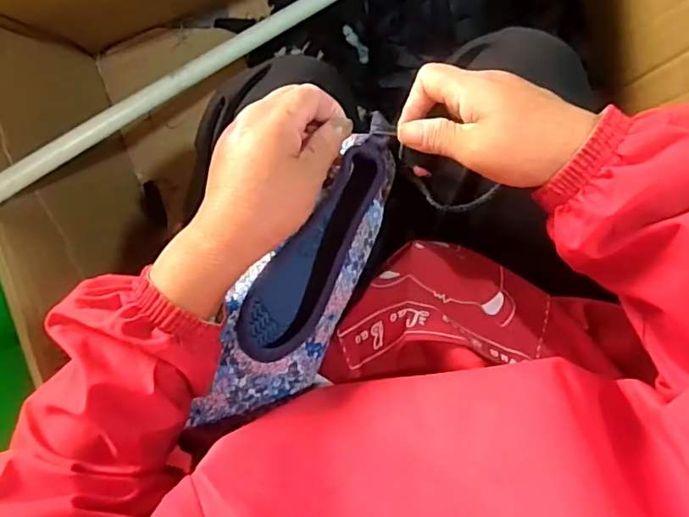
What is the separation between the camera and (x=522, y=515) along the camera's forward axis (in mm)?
257

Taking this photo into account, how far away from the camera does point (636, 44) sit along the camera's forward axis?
633 mm

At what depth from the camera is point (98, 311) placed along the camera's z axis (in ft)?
1.056

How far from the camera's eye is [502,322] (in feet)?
1.404

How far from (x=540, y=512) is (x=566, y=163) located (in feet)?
0.597

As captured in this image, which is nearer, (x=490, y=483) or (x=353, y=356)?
(x=490, y=483)

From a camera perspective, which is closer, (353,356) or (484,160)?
(484,160)

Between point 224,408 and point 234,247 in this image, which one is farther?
point 224,408

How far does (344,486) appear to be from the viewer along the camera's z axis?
29.7 cm

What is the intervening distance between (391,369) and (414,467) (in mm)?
101

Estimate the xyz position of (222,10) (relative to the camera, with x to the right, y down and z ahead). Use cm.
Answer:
(-18.8, -38.2, 84.8)

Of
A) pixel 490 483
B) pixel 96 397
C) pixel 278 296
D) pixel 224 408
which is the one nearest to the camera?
pixel 490 483

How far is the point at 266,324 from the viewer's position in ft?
1.370

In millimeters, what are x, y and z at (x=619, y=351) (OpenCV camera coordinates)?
(218, 74, 437)

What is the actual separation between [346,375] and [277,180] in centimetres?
15.8

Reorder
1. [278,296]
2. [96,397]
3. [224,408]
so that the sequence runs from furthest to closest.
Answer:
[278,296]
[224,408]
[96,397]

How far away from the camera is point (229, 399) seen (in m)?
0.380

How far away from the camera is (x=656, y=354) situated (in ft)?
1.198

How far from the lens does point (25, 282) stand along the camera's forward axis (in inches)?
24.10

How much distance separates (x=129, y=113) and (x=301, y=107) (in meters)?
0.375

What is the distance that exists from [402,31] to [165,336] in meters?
0.607

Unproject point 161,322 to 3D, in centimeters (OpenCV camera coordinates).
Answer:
(-10.8, 3.8, 32.4)

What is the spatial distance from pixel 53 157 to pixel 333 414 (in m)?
0.455
